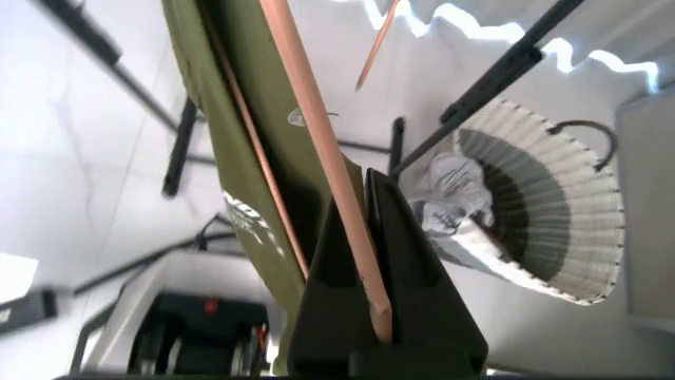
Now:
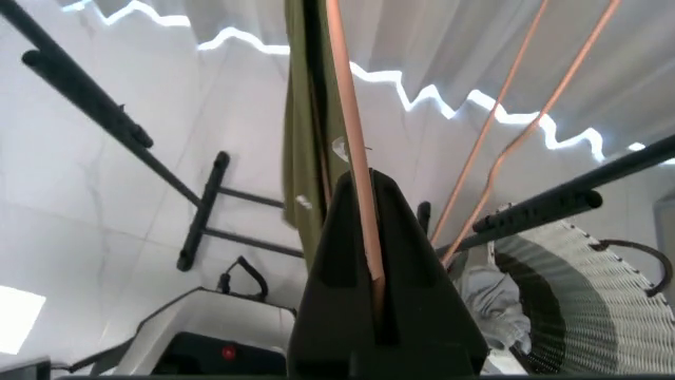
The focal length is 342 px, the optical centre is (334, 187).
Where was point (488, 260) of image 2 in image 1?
[454, 148]
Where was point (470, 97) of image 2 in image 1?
[440, 12]
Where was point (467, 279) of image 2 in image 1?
[435, 166]
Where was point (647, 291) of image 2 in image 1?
[595, 167]
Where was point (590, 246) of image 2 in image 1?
[546, 131]
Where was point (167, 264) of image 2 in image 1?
[151, 194]
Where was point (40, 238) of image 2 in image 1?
[21, 176]
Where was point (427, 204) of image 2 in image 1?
[401, 120]
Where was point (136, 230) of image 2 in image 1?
[118, 163]
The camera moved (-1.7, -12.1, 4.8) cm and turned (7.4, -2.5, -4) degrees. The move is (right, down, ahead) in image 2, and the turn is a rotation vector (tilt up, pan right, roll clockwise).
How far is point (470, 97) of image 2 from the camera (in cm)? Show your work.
Same point in image 1: (440, 12)
Lens distortion: small
Without the rotation = (440, 12) rotated by (-7.4, 2.5, 4) degrees = (460, 70)
Parallax in y = 70 − 97 = -27 px
Pixels from centre = 70 − 187 = -117 px
Depth = (focal length × move down − pixels from centre × move ahead) / parallax = (342 × (-12.1) − (-117) × 4.8) / (-27) = (-4138.2 − (-561.6)) / (-27) = -3576.6 / (-27) = 132.5 cm
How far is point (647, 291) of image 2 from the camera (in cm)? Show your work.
Same point in image 1: (595, 167)
Lens distortion: too large to triangulate
Depth by eye ≈ 69.6 cm
